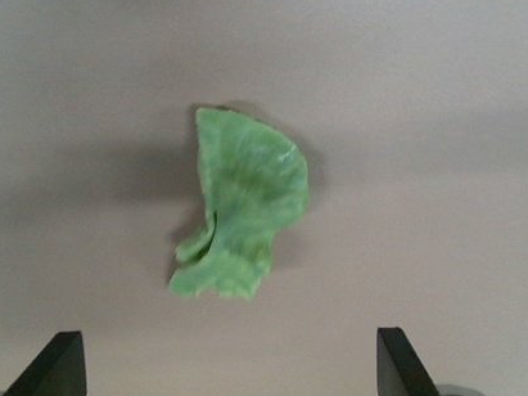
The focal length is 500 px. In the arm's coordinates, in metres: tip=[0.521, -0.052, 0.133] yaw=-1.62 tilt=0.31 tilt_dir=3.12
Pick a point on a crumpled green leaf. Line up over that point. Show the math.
Crumpled green leaf: at (239, 208)
Where the gripper would land: (241, 167)
Gap right in the image ≈ -0.002 m
Gap up in the image ≈ -0.027 m
Image right, in the arm's axes = (cos(yaw), sin(yaw)) = (cos(-1.62), sin(-1.62)) = (-0.049, -0.999)
Image up, in the arm's axes = (-sin(yaw), cos(yaw)) = (0.999, -0.049)
Move = gap right · image right + gap up · image up = -0.002 · (-0.049, -0.999) + (-0.027) · (0.999, -0.049) = (-0.027, 0.003) m
New position = tip + move = (0.521, -0.052) + (-0.027, 0.003) = (0.494, -0.049) m
Length of the move = √((-0.027)² + 0.003²) = 0.027 m
Lined up to begin with (within 0.02 m)? 0.027 ≥ 0.02, so no
